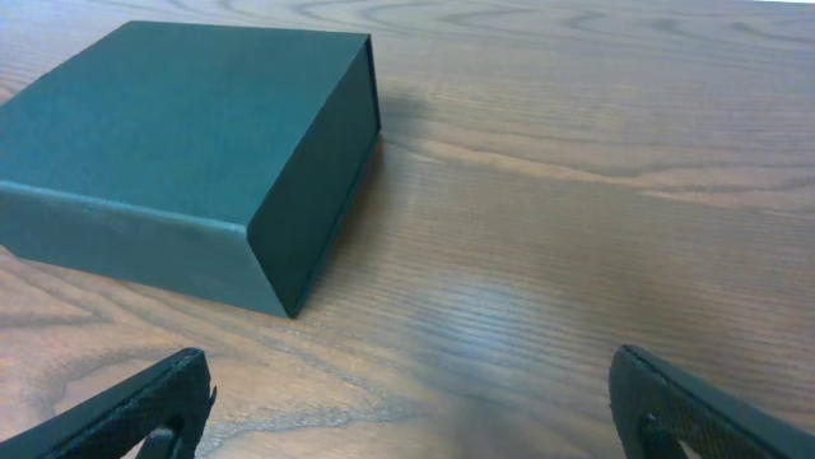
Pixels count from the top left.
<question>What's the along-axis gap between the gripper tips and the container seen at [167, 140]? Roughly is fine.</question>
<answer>14cm</answer>
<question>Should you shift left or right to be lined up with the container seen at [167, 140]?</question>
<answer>left</answer>
